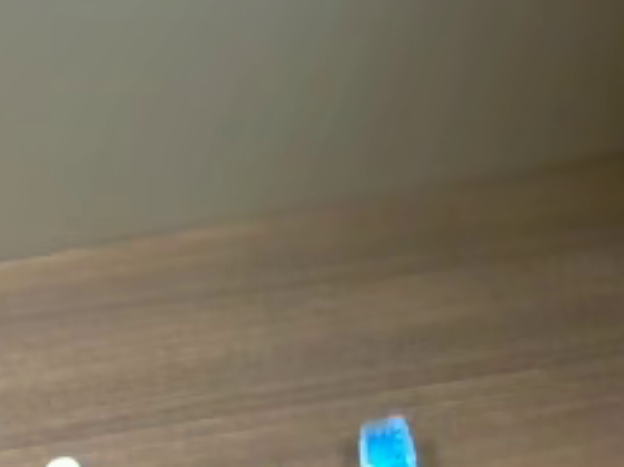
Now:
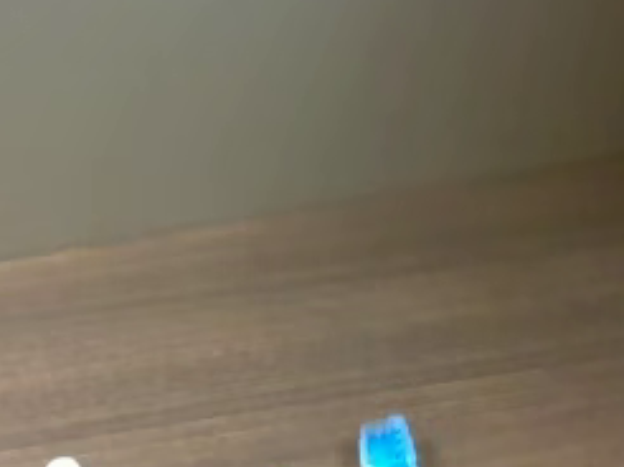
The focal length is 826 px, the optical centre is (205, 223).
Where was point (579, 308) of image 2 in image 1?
[579, 308]
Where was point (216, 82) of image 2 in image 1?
[215, 82]
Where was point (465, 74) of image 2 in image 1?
[464, 75]
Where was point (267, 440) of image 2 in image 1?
[267, 440]
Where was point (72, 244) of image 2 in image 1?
[70, 245]
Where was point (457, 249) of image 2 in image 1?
[457, 250]
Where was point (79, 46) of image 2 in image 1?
[78, 46]
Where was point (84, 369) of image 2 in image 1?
[83, 369]
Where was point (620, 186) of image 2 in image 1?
[619, 187]
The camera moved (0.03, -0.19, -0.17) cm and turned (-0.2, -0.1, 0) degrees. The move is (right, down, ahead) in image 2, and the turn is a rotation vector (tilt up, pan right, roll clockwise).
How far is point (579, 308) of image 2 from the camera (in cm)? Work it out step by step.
In image 1: (579, 308)
Lens distortion: small
Corrected for the turn = (579, 308) rotated by (0.2, 0.1, 0) degrees = (581, 305)
Shift in y = 305 − 308 = -3 px, too small to triangulate
Depth by eye ≈ 47.5 cm
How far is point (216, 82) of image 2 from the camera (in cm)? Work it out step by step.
In image 1: (215, 82)
Lens distortion: small
Corrected for the turn = (215, 82) rotated by (0.2, 0.1, 0) degrees = (216, 79)
Shift in y = 79 − 82 = -3 px, too small to triangulate
Depth by eye ≈ 59.7 cm
